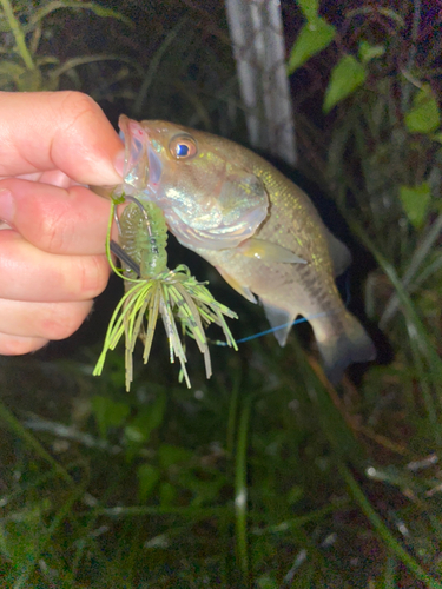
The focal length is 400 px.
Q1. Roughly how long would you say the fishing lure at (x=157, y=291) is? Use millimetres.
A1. 92mm

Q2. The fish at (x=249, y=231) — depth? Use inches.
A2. 7.6in

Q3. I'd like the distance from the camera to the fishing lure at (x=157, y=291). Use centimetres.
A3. 18.0cm

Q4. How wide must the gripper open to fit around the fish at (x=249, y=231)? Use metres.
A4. 0.054m

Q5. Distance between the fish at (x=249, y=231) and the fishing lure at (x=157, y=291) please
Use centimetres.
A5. 5.2cm

